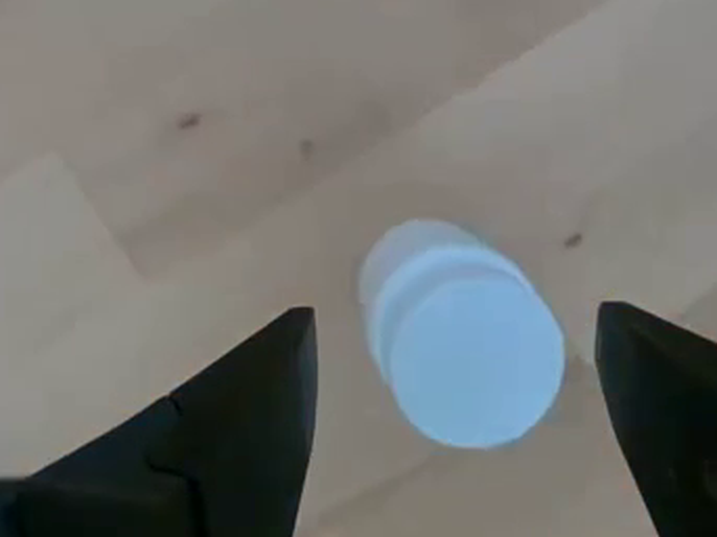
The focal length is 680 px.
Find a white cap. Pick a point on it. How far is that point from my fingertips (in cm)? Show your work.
Where the fingertips would meet: pixel (452, 325), depth: about 11.0 cm
White cap: pixel (460, 322), depth: about 13.8 cm
Forward = object depth - fingertip depth = 13.8 - 11.0 = 2.8 cm
Right of the fingertips: about 0.4 cm
Down from the fingertips: about 0.4 cm
Straight-line distance = sqrt(forward^2 + right^2 + down^2) = sqrt(2.8^2 + 0.4^2 + 0.4^2) = 2.9 cm
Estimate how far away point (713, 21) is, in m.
0.210
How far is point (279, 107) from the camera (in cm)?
20.0
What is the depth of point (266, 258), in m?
0.204
